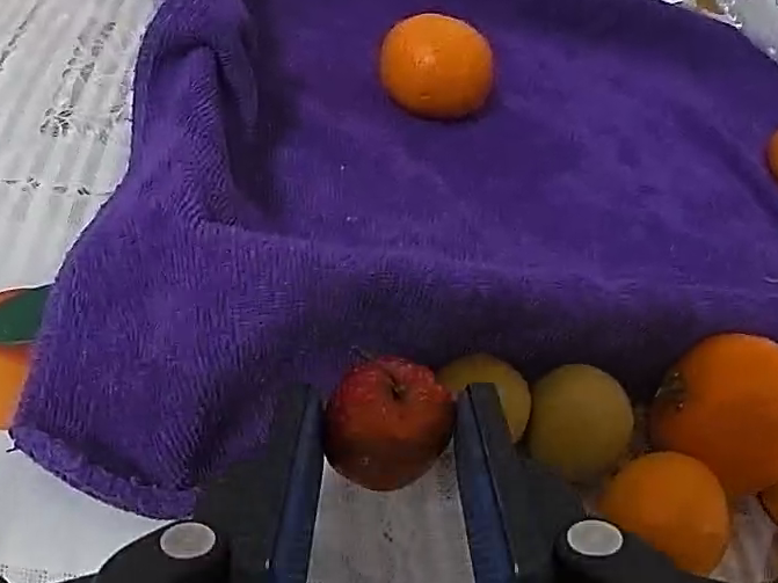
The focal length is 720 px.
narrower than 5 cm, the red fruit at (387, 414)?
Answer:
yes
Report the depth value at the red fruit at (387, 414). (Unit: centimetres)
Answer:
around 11.1 cm
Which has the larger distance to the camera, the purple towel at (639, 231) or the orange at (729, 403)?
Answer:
the purple towel
